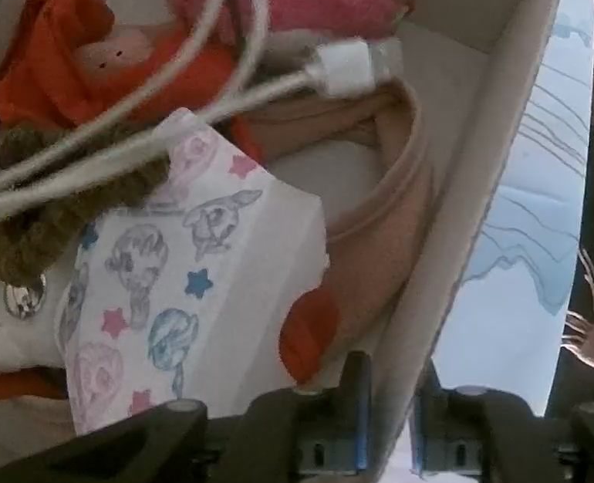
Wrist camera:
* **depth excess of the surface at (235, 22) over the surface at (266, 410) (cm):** 9.6
